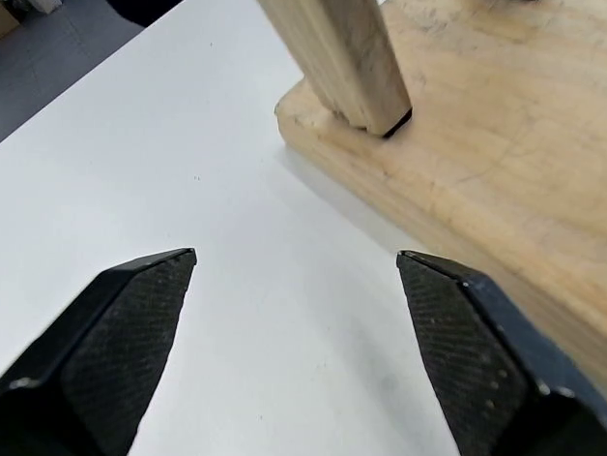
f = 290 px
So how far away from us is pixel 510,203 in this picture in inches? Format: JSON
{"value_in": 4.1}
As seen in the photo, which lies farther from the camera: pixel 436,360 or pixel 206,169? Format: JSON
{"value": "pixel 206,169"}
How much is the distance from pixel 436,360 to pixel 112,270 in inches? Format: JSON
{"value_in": 3.2}
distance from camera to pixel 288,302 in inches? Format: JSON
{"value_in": 5.4}
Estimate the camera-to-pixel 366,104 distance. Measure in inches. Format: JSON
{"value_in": 4.8}
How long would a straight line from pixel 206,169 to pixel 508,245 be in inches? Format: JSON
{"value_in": 6.8}
